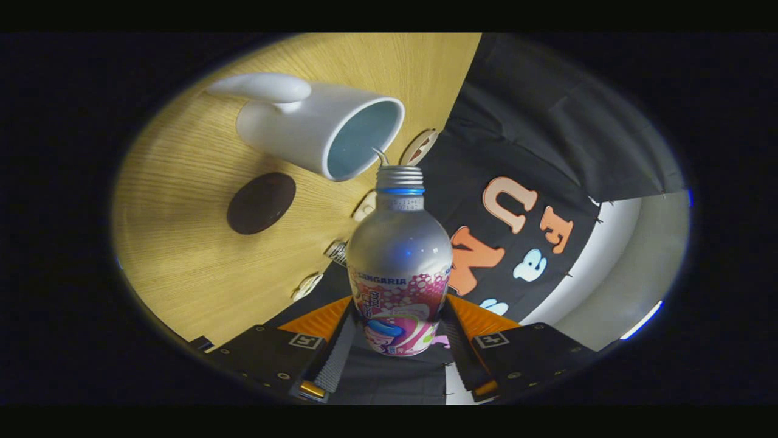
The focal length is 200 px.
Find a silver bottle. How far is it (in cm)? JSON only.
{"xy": [399, 262], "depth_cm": 9.8}
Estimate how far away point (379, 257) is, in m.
0.100
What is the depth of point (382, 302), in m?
0.108
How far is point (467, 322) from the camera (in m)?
0.096
